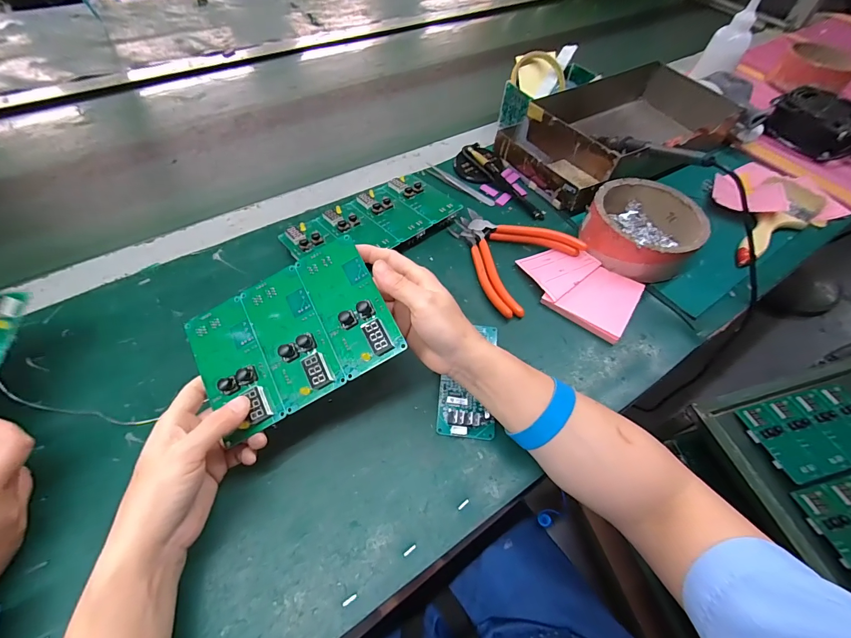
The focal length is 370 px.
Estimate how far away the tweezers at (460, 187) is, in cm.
50.1
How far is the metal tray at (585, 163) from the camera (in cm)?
54.0
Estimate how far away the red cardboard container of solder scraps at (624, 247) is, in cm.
43.1
